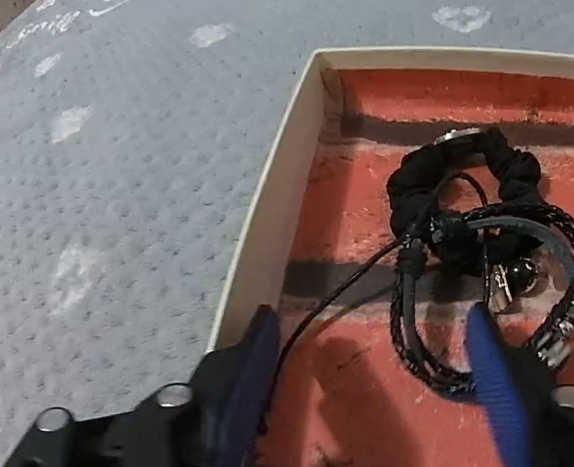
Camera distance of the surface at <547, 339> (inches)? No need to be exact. 4 inches
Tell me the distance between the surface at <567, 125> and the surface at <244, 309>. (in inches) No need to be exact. 7 inches
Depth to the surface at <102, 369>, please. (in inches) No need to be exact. 6 inches
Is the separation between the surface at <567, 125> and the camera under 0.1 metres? no
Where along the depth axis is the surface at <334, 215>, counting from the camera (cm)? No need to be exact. 17 centimetres
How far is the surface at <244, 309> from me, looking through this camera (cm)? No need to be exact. 13 centimetres
